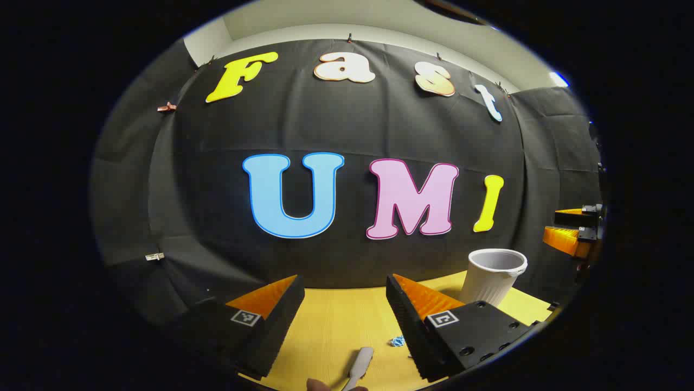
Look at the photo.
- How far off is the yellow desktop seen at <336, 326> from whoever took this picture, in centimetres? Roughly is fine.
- I'd estimate 44 cm.
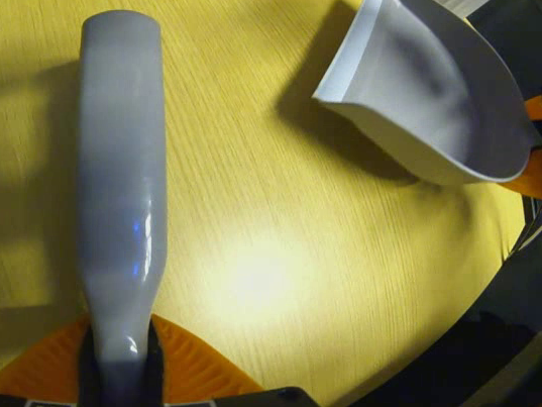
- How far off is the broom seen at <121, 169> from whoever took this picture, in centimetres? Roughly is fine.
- I'd estimate 10 cm.
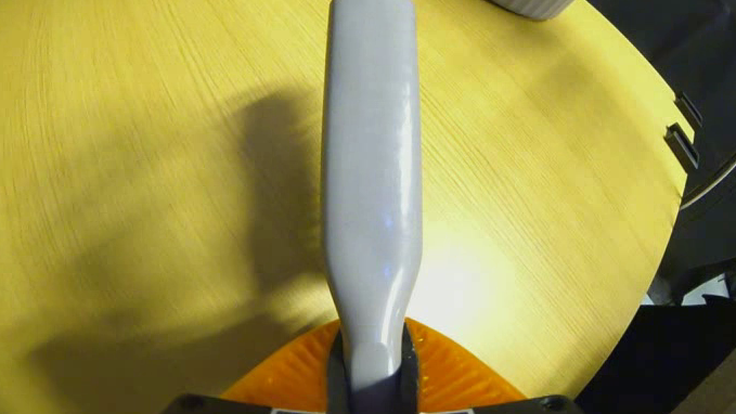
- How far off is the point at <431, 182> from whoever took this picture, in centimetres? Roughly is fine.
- I'd estimate 23 cm.
